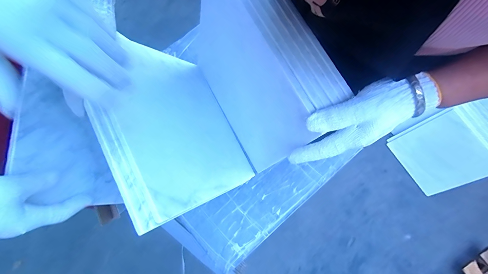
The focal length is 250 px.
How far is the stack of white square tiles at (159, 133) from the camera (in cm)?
45.7
